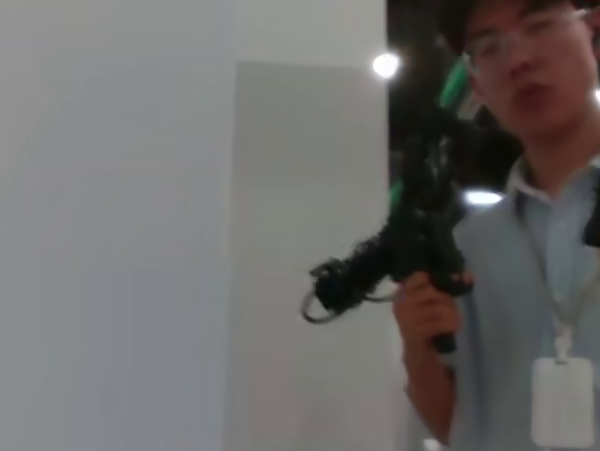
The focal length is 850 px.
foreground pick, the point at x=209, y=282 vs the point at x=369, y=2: the point at x=209, y=282
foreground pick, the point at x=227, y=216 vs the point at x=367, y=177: the point at x=227, y=216
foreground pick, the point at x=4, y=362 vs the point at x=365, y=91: the point at x=4, y=362
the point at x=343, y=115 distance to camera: 6.3 ft
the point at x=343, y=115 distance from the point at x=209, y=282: 3.7 ft
